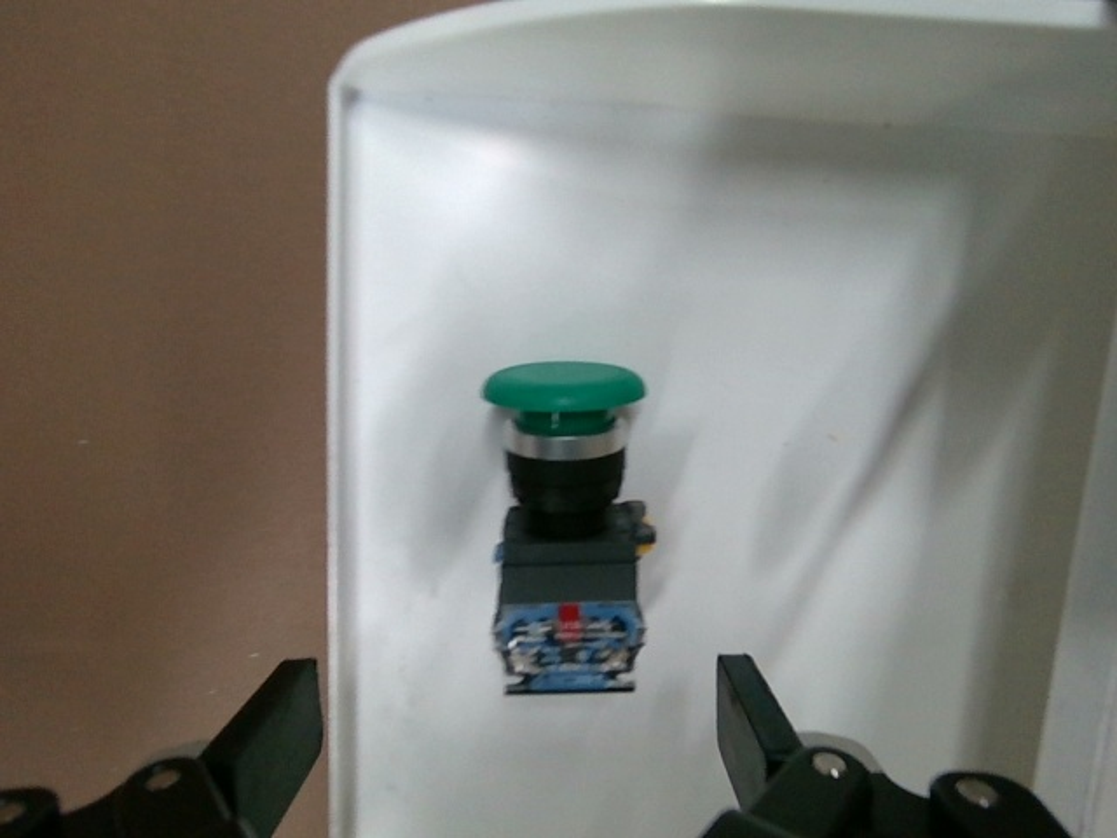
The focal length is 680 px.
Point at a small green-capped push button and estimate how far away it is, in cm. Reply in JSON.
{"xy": [561, 397], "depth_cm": 21.8}
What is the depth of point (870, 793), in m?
0.098
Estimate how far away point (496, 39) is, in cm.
21.6
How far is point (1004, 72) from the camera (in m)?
0.206
